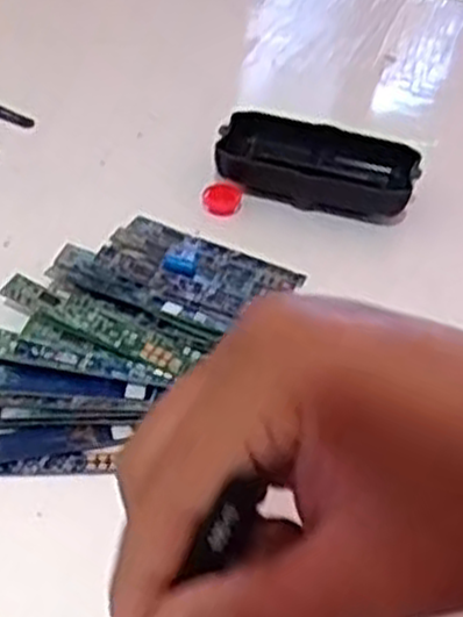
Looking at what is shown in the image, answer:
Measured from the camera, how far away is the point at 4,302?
444 millimetres

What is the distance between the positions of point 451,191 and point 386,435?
2.138 feet

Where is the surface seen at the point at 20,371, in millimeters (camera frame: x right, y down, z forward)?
(-96, 28, 409)

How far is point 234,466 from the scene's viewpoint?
20.7 centimetres

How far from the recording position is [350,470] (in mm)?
201

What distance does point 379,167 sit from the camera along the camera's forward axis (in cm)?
53.4

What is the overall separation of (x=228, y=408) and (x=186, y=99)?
2.249 feet

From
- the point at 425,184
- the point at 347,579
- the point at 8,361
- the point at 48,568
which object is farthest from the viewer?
the point at 425,184

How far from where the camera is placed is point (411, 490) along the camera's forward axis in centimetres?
19.9

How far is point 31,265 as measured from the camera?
1.528ft

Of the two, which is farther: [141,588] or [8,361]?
[8,361]

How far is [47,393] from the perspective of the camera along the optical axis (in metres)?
0.402

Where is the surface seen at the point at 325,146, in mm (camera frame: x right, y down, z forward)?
(53, -91, 546)

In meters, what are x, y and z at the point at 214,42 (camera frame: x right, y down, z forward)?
(-0.016, -0.224, 0.818)

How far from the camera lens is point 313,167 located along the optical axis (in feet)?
1.763

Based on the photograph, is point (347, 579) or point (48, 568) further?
point (48, 568)

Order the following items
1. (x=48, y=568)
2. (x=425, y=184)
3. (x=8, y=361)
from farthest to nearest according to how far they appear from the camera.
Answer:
(x=425, y=184) > (x=8, y=361) > (x=48, y=568)

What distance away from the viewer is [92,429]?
39.4 cm

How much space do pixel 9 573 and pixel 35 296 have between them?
14.8 cm

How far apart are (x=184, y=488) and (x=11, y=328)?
0.244 meters

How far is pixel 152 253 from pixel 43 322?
7.7 centimetres

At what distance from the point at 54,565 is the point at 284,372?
18.9cm

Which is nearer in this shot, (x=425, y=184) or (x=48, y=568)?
(x=48, y=568)
